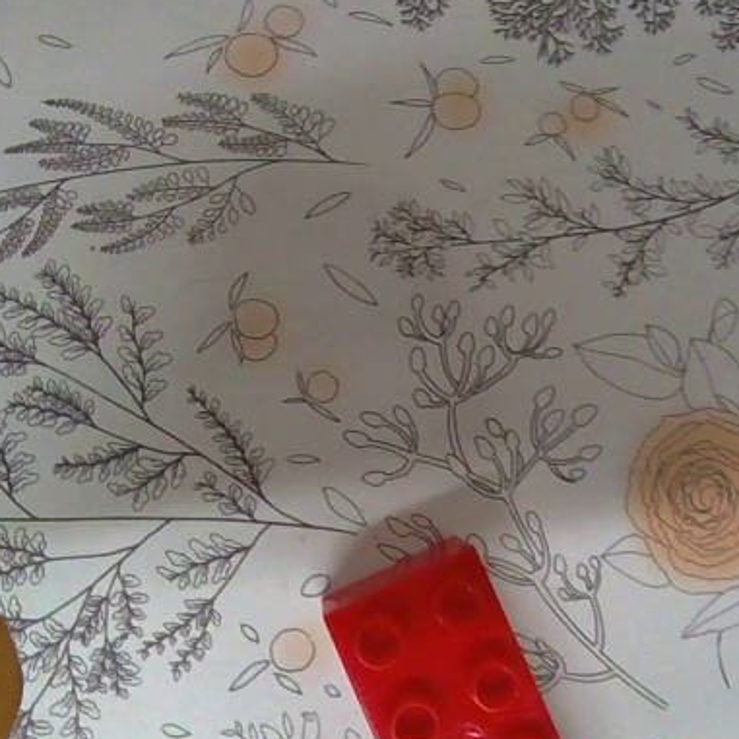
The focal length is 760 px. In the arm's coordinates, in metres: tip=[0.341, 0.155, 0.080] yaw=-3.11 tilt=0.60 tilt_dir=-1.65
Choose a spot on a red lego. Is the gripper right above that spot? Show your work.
Red lego: pixel (447, 691)
Going straight down, the gripper lands at: (374, 595)
Offset right in the image ≈ 0.013 m
Offset up in the image ≈ -0.017 m
Image right, in the arm's axes = (cos(yaw), sin(yaw)) = (cos(-3.11), sin(-3.11)) = (-1.000, -0.032)
Image up, in the arm's axes = (-sin(yaw), cos(yaw)) = (0.032, -1.000)
Move = offset right × image right + offset up × image up = 0.013 × (-1.000, -0.032) + (-0.017) × (0.032, -1.000) = (-0.014, 0.017) m
Target = tip + move = (0.341, 0.155) + (-0.014, 0.017) = (0.327, 0.172) m
Length of the move = √((-0.014)² + 0.017²) = 0.022 m
Lined up (within 0.02 m)? 0.022 ≥ 0.02, so no
